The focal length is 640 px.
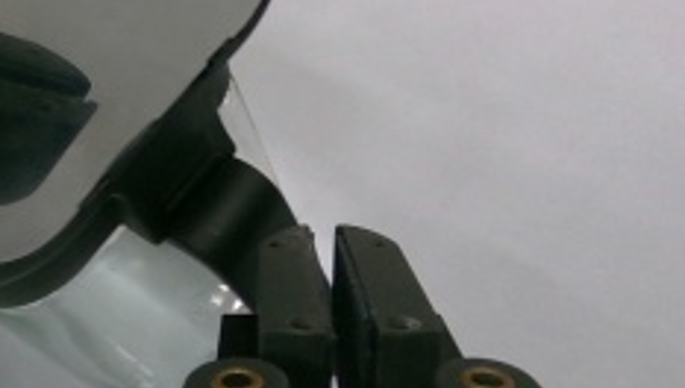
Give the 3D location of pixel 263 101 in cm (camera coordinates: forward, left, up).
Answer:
(22.9, 2.9, 3.3)

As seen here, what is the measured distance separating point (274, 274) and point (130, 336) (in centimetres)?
11.1

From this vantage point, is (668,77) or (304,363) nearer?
(304,363)

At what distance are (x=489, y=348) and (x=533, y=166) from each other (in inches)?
2.28

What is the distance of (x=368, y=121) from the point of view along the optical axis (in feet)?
0.701

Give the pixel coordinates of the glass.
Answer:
(119,321)

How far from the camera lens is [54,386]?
6.91 inches

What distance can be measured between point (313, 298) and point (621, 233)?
118 millimetres

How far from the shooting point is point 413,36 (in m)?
0.234

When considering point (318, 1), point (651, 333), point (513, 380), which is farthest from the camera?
point (318, 1)

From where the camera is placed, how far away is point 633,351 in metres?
0.154

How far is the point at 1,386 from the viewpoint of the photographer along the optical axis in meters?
0.178

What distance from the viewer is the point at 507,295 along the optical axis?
16.8 cm

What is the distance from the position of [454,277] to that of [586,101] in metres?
0.071

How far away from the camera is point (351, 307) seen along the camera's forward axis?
0.286ft

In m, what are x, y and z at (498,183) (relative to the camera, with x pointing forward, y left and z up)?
(0.190, -0.044, 0.003)

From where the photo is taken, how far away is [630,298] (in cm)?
16.3

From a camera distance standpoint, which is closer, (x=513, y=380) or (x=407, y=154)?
(x=513, y=380)
